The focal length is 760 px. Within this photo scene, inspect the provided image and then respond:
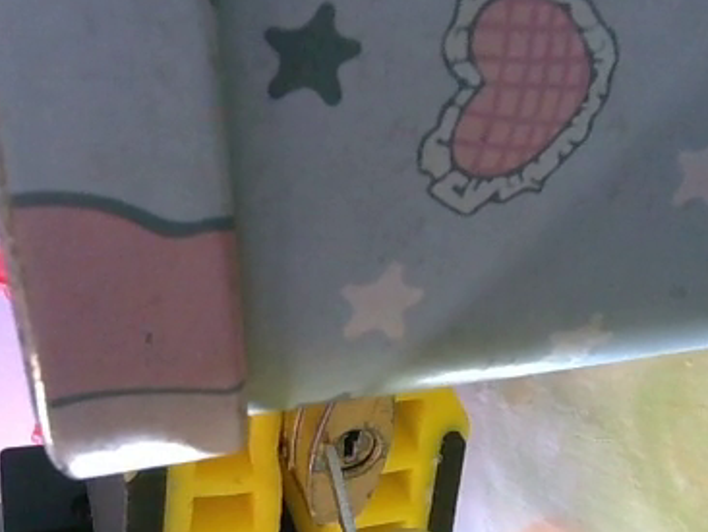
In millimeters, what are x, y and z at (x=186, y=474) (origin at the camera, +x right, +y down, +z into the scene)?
(-25, 31, 112)

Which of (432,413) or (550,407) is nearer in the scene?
(432,413)

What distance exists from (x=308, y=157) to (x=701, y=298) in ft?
0.127

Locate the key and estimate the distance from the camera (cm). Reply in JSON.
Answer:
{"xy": [343, 494], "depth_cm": 11.0}

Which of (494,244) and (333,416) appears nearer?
(494,244)

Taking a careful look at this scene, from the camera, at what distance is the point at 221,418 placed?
2.41 inches

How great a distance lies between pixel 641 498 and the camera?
14.2 centimetres

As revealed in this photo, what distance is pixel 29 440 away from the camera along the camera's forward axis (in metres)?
0.706

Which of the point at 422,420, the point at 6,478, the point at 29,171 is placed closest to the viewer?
the point at 29,171

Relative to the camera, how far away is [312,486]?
0.369ft

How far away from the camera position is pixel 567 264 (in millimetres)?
64

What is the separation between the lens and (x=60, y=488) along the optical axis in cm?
15.9

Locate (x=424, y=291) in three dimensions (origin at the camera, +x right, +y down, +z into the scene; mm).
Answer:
(6, 2, 62)

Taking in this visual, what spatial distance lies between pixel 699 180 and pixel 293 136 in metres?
0.035

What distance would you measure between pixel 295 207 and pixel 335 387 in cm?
1.7

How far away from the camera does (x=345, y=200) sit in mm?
59

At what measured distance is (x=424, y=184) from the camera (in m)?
0.060
